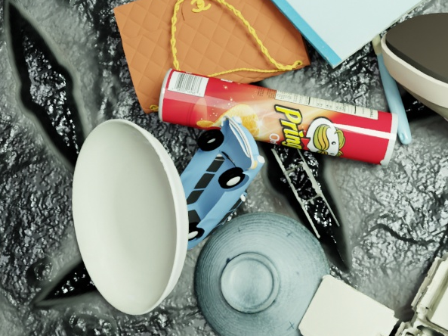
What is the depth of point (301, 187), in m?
0.633
